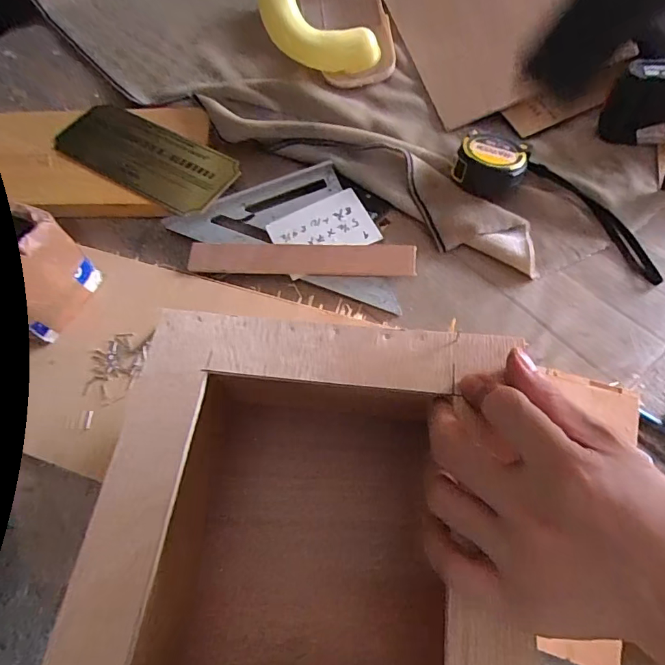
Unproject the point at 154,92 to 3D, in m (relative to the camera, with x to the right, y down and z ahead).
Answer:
(-0.224, -0.303, 0.601)

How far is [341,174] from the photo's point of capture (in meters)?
0.492

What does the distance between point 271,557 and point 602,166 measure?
1.574 feet

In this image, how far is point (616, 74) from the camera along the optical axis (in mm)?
499

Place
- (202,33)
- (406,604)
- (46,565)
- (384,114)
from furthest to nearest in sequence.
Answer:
(202,33)
(384,114)
(46,565)
(406,604)

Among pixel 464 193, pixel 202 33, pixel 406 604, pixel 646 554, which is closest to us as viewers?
pixel 646 554

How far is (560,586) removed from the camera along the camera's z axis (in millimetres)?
192

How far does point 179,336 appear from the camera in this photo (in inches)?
11.15

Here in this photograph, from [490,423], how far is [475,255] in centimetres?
26.2

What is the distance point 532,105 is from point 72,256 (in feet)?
1.603

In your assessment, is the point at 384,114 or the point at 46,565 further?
the point at 384,114

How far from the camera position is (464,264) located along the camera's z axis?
43.9 cm

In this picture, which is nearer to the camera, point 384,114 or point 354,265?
point 354,265

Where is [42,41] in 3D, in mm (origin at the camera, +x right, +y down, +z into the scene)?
(-410, -411, 672)

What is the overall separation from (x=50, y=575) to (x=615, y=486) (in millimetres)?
374

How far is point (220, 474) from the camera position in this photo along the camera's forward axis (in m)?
0.348

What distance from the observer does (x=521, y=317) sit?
40.9 centimetres

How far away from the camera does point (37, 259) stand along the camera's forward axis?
0.395m

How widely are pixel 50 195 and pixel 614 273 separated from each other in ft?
1.860

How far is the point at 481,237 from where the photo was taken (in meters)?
0.441

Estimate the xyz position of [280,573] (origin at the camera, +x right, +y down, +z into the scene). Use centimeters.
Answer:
(-3.5, 16.4, 32.4)

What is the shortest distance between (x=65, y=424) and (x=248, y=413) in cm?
16.3

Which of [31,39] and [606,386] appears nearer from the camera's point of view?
[606,386]
